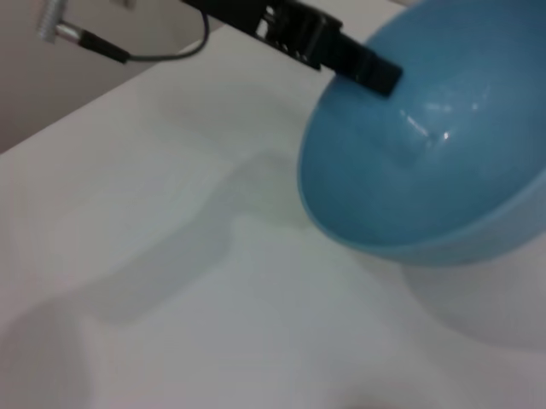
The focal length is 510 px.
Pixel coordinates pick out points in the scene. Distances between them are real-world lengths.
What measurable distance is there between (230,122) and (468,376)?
333 millimetres

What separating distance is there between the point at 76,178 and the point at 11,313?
0.528 feet

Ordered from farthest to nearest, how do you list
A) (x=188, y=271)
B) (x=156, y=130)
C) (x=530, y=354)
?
(x=156, y=130)
(x=188, y=271)
(x=530, y=354)

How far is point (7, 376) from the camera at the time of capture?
0.397 metres

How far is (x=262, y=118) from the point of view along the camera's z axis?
0.516 meters

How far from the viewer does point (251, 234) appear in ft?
1.358

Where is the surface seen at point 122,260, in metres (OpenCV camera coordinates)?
(-0.133, 0.046, 0.440)

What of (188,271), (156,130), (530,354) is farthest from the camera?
(156,130)

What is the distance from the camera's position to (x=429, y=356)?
31.4 centimetres

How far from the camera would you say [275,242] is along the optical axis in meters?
0.401

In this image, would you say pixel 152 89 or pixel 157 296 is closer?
pixel 157 296

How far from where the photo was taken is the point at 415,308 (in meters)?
0.339

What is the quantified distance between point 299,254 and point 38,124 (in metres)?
0.957

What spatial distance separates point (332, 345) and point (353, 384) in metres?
0.029

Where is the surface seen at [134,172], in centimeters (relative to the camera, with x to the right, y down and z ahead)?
(-14.6, -3.4, 52.3)

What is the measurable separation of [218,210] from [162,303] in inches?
3.70

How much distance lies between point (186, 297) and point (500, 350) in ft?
0.711

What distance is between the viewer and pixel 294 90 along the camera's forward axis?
53.5 cm

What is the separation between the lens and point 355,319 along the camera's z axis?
0.343 metres

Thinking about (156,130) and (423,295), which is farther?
(156,130)

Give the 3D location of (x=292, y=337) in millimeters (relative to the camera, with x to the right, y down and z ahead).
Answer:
(9, 88, 343)

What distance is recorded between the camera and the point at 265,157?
1.553ft
